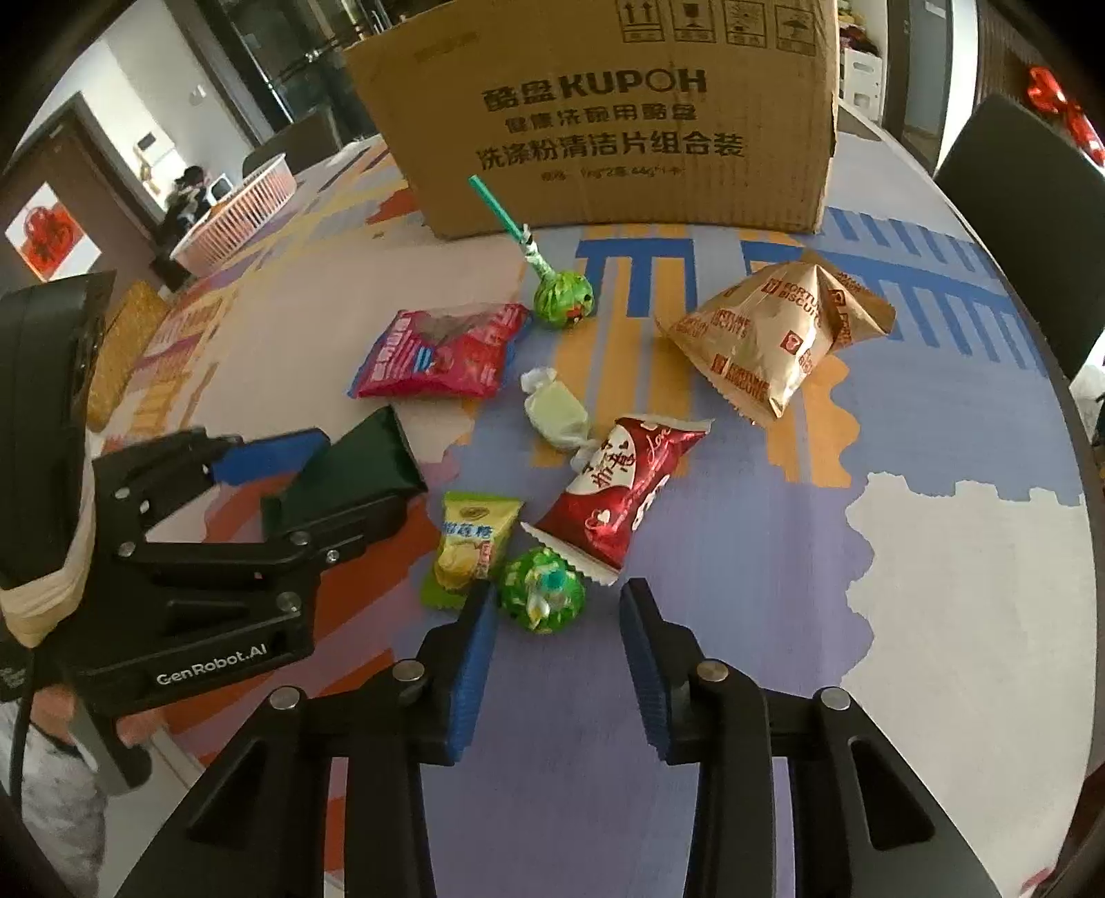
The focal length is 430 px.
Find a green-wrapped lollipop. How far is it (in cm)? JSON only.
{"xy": [543, 593], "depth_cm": 11.4}
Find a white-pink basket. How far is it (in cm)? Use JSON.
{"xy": [262, 195], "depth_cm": 41.2}
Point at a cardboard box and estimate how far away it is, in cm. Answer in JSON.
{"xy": [588, 110], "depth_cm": 14.1}
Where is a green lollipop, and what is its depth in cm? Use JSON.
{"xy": [565, 294], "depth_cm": 16.3}
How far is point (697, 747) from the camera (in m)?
0.061
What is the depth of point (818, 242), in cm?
17.3
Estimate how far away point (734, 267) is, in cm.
17.6
